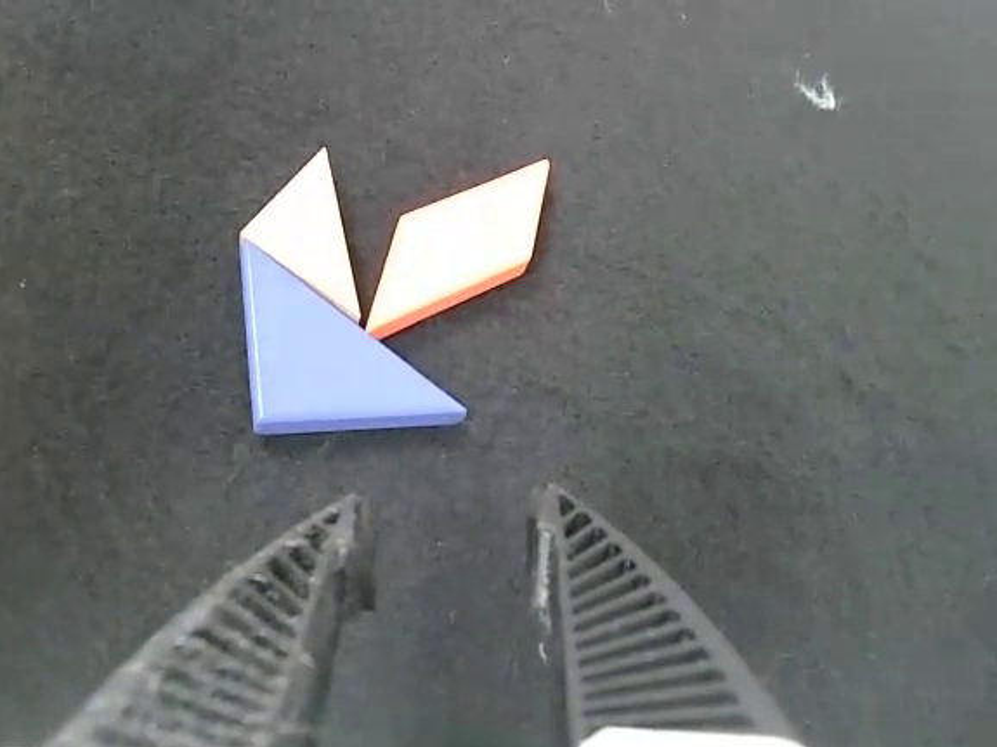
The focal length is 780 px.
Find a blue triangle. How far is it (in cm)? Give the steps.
Location: (321, 373)
Edges: (271, 434), (356, 325)
Span in pixels = sqrt((356 - 271)^2 + (434 - 325)^2) = 138 px
Real span: about 3.3 cm
Depth = focal length * real span / span in pixels = 780 * 3.3 / 138 = 18.7 cm
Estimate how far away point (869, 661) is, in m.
0.186
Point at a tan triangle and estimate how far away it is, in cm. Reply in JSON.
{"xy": [297, 229], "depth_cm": 19.3}
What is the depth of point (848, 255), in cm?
23.8
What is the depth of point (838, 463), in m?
0.206
